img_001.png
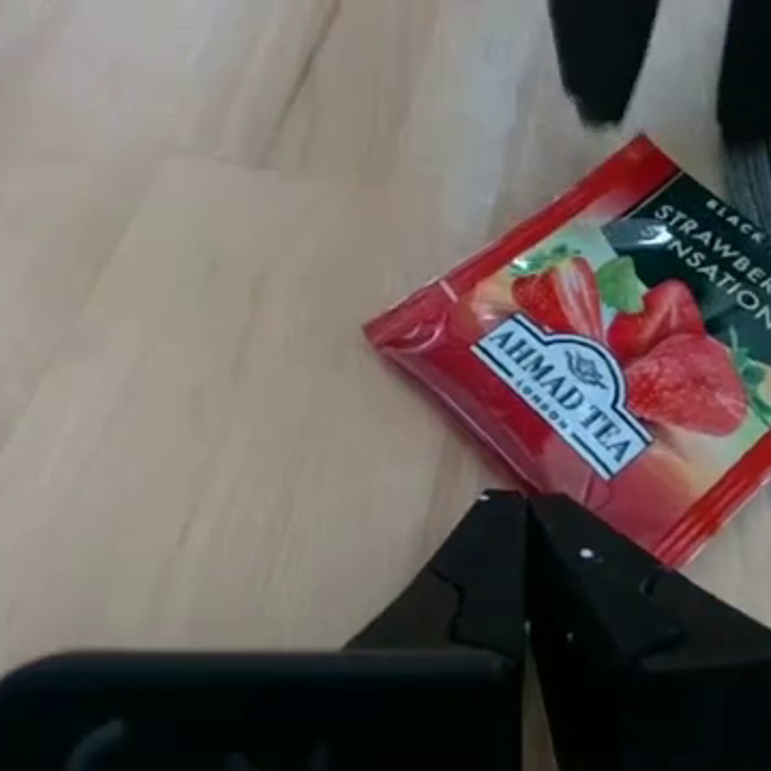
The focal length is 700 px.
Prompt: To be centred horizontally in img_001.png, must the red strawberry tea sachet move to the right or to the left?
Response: left

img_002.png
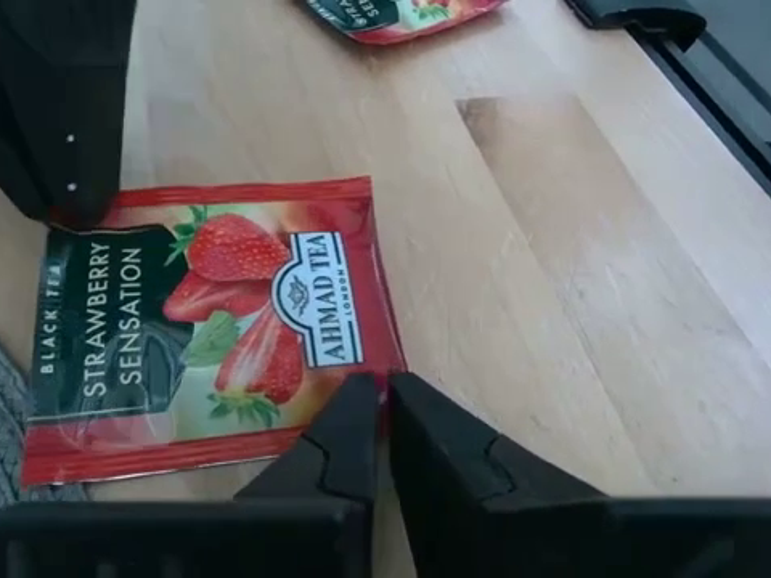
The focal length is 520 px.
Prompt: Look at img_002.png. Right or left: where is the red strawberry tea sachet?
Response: left

